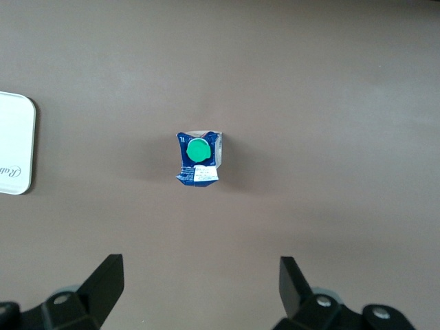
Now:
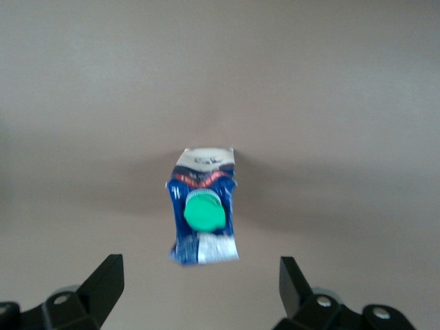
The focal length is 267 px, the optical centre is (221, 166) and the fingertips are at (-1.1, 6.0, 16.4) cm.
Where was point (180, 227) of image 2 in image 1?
[184, 159]
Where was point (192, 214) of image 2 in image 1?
[191, 150]
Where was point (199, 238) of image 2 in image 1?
[195, 168]
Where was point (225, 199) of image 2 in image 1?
[211, 144]
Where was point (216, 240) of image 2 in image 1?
[205, 168]
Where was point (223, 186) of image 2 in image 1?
[210, 136]
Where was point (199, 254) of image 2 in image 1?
[194, 178]
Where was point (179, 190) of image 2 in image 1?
[184, 138]
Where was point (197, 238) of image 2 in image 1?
[194, 168]
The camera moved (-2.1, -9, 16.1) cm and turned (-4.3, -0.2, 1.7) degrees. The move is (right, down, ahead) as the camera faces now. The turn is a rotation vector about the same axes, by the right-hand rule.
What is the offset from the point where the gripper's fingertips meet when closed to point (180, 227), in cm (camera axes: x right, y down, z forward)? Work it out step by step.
Same point in image 1: (184, 159)
Lens distortion: small
Corrected for the turn = (184, 159) rotated by (4.3, 0.2, -1.7) degrees = (184, 140)
Parallax in y = 140 − 227 = -87 px
Pixels from centre = 140 − 166 = -26 px
Depth = (focal length × move down − pixels from centre × move ahead) / parallax = (267 × (-9) − (-26) × 16.1) / (-87) = (-2403 − (-418.6)) / (-87) = -1984.4 / (-87) = 22.8 cm
Right of the camera = (x − centre x) × depth / focal length = (180 − 221) × 22.8 / 267 = -3.5 cm
Down from the camera = (y − centre y) × depth / focal length = (227 − 166) × 22.8 / 267 = 5.2 cm
From the fingertips = (right, down, depth) − fingertips = (-3.5, 5.2, 22.8) − (-1.1, 6.0, 16.4) = (-2.4, -0.8, 6.4) cm
Would closing now pinch that exact spot? no
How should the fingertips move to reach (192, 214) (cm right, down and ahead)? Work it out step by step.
Same point in image 1: (191, 150)
Lens distortion: small
Corrected for the turn = (191, 150) rotated by (4.3, 0.2, -1.7) degrees = (191, 131)
Parallax in y = 131 − 214 = -83 px
Pixels from centre = 131 − 166 = -35 px
Depth = (focal length × move down − pixels from centre × move ahead) / parallax = (267 × (-9) − (-35) × 16.1) / (-83) = (-2403 − (-563.5)) / (-83) = -1839.5 / (-83) = 22.2 cm
Right of the camera = (x − centre x) × depth / focal length = (192 − 221) × 22.2 / 267 = -2.4 cm
Down from the camera = (y − centre y) × depth / focal length = (214 − 166) × 22.2 / 267 = 4.0 cm
From the fingertips = (right, down, depth) − fingertips = (-2.4, 4.0, 22.2) − (-1.1, 6.0, 16.4) = (-1.3, -2.0, 5.8) cm
Would closing now pinch that exact spot? no
